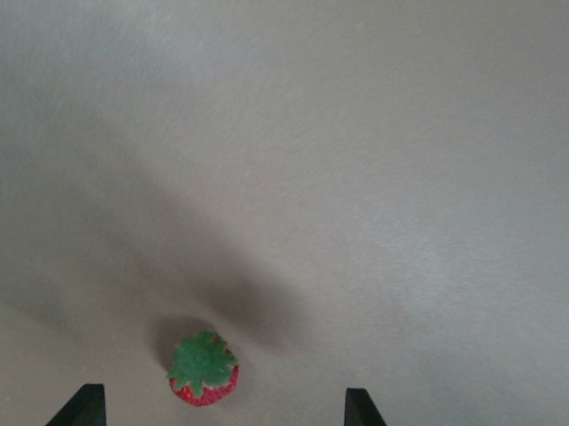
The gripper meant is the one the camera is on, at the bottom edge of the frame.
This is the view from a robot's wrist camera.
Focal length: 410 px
The small red strawberry — left of the gripper or not?
[A] Yes [B] No
A
Determine the axial distance between the fingertips and the small red strawberry.
1.8 cm.
